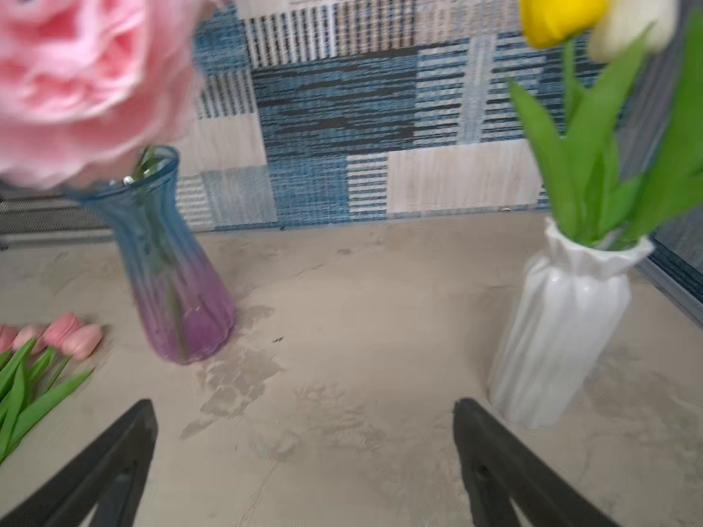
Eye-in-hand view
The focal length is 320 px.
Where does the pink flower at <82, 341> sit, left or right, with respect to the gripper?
left
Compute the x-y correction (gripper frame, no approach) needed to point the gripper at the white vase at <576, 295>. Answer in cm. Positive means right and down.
[+16.6, +2.8]
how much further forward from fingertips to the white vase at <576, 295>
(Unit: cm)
10.1
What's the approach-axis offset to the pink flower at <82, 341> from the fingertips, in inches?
9.8
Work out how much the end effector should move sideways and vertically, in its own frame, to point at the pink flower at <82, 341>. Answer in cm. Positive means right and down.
[-29.1, +20.3]
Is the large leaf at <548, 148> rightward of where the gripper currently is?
Yes
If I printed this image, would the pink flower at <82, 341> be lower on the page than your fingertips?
No
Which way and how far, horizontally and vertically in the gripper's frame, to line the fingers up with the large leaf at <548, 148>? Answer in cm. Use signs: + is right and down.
[+14.3, -5.0]
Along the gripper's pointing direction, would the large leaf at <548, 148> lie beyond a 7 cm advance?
Yes
